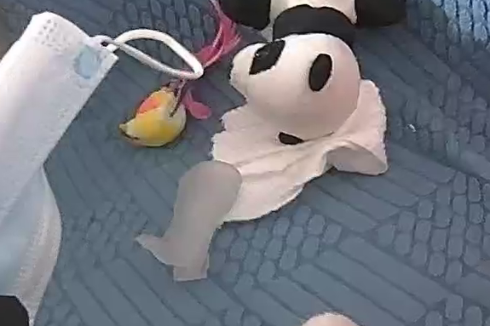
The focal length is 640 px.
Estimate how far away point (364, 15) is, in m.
0.34
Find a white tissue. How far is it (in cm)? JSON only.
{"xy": [281, 169], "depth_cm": 32.2}
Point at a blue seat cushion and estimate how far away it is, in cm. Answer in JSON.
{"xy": [375, 280], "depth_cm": 28.0}
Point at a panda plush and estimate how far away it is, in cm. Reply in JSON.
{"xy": [302, 67], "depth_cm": 29.0}
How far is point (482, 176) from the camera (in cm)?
30.4
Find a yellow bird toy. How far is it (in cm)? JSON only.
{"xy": [153, 122], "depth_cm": 36.1}
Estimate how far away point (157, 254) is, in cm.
28.8
